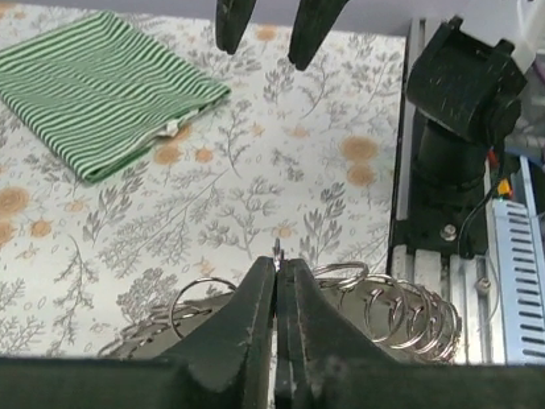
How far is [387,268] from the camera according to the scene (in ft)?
1.47

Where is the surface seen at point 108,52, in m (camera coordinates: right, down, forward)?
(-0.211, -0.196, 0.666)

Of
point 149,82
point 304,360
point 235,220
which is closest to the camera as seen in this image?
point 304,360

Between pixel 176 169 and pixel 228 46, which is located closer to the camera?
pixel 228 46

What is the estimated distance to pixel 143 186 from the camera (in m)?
0.51

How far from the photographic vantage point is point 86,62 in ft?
2.14

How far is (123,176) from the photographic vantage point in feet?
1.72

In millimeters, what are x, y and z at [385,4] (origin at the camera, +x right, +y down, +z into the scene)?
(161, -283, 720)

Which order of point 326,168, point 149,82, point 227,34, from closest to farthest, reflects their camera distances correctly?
point 227,34, point 326,168, point 149,82

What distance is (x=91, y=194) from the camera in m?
0.51

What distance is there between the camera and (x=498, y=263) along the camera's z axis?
0.44 meters

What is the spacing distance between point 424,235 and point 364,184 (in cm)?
8.5

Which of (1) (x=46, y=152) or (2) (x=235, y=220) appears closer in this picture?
(2) (x=235, y=220)

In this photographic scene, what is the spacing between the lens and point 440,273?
439 mm

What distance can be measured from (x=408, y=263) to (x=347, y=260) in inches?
2.17

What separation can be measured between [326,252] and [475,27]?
22.0 cm

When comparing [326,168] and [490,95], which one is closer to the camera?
[490,95]

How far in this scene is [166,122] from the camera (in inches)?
21.50

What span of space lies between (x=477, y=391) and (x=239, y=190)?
47.8 centimetres

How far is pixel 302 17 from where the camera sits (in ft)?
0.40

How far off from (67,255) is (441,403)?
18.52 inches

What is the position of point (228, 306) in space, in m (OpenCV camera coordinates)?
(-0.009, 0.020, 0.103)

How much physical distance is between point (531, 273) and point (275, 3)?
52.1 centimetres
